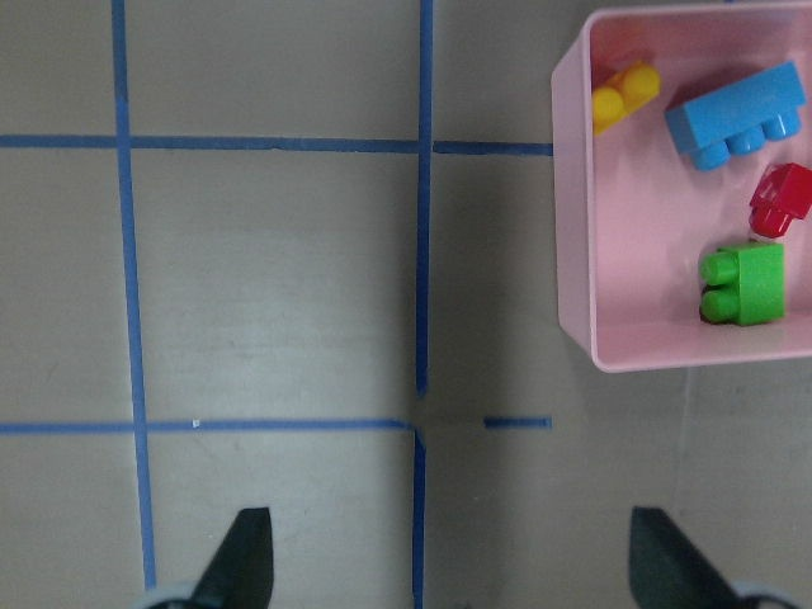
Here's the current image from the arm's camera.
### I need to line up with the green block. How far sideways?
Right by 0.255 metres.

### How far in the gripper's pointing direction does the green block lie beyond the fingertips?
0.324 metres.

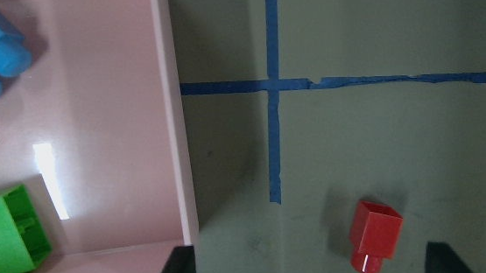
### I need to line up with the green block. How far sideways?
Left by 0.206 metres.

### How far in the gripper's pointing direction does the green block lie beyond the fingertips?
0.141 metres.

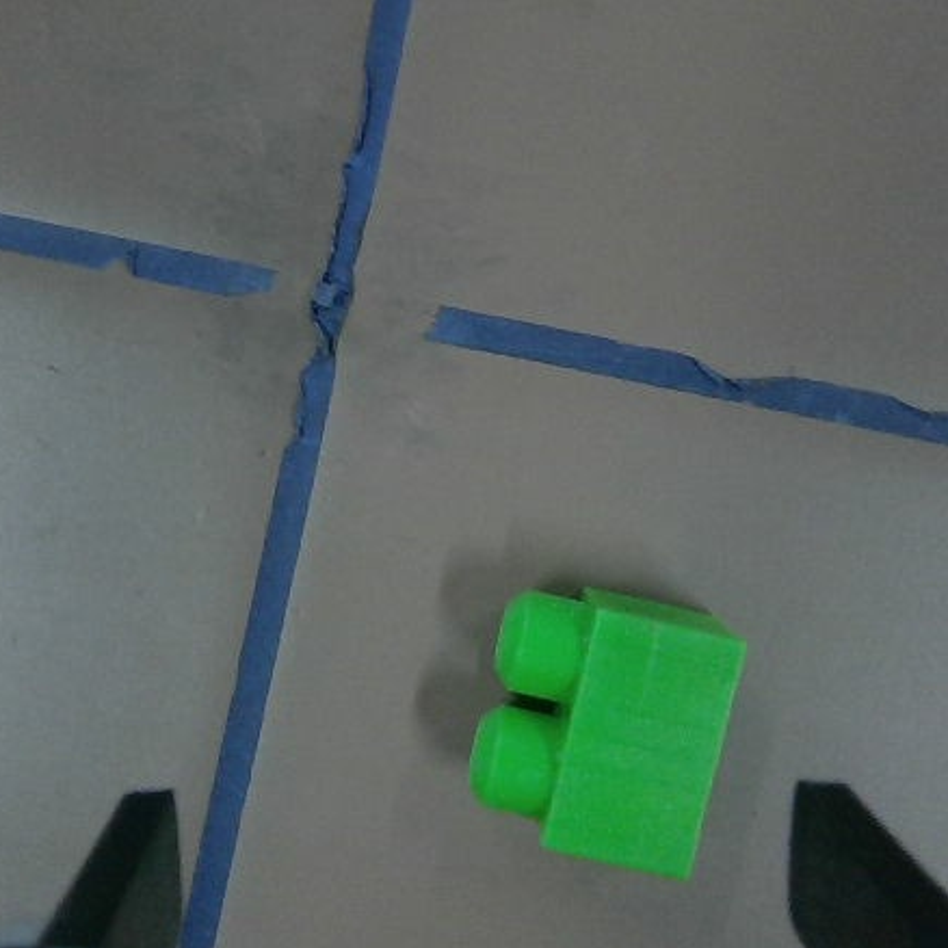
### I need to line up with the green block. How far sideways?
Right by 0.039 metres.

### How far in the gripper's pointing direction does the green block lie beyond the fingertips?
0.083 metres.

